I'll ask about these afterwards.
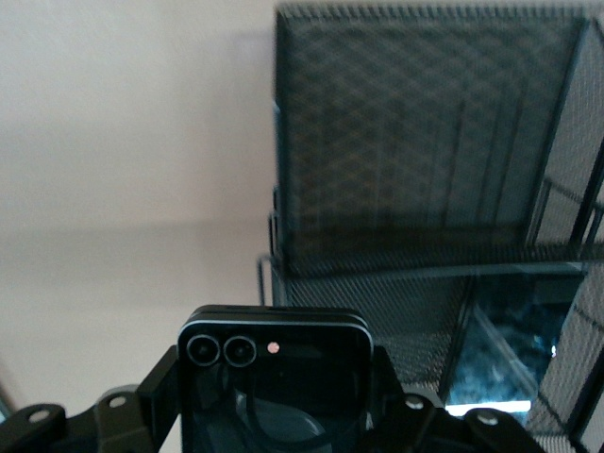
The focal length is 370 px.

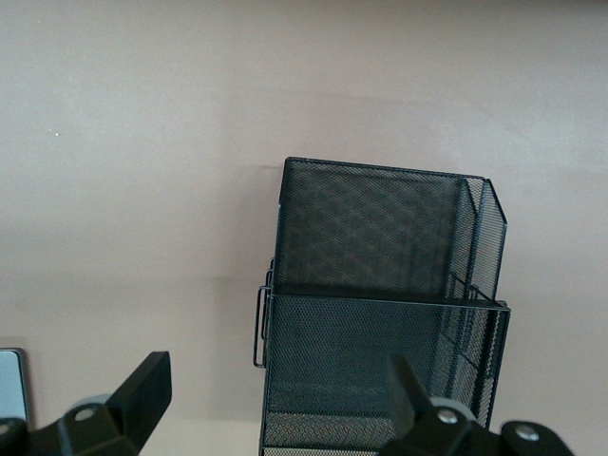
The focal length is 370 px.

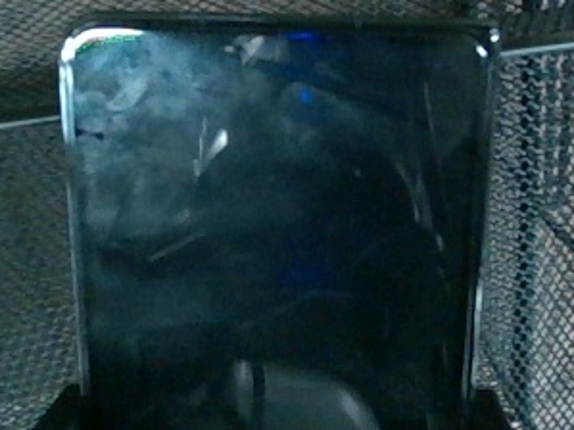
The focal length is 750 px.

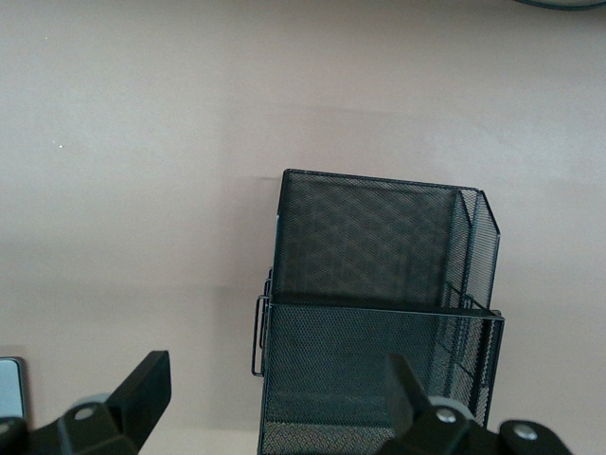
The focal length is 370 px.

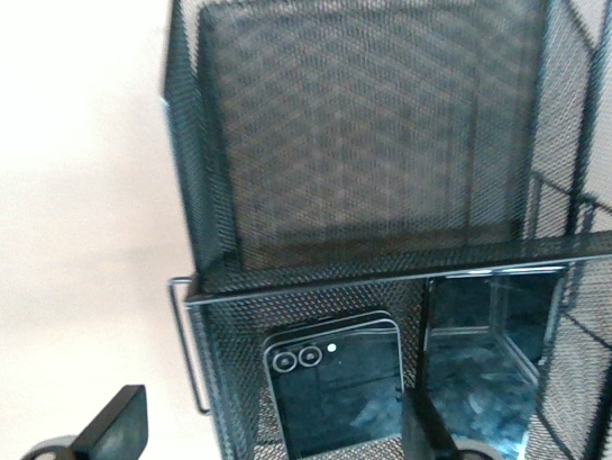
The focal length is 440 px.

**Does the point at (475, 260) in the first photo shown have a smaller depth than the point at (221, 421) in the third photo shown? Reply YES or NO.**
NO.

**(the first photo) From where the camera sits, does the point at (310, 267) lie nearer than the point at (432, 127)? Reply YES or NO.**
YES.

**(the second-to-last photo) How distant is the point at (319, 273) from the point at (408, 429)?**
~41.1 centimetres.

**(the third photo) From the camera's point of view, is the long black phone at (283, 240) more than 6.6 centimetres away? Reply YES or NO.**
YES.

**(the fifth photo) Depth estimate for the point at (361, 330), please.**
~22.2 centimetres.

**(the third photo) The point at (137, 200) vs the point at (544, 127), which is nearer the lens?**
The point at (137, 200).

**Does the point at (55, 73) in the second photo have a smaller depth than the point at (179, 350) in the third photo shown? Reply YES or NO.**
NO.

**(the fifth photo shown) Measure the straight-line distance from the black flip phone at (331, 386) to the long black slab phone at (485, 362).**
~8.7 centimetres.

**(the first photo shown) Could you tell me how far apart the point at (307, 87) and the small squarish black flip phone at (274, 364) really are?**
~22.9 centimetres.

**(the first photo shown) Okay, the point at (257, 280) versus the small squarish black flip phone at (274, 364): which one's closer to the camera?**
The small squarish black flip phone at (274, 364).

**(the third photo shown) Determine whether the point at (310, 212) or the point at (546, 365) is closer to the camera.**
The point at (310, 212).

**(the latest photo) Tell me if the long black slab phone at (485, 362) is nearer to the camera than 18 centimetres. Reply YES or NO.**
NO.

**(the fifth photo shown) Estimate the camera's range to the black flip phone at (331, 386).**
~23.1 centimetres.

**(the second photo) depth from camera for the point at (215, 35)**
~46.1 centimetres.

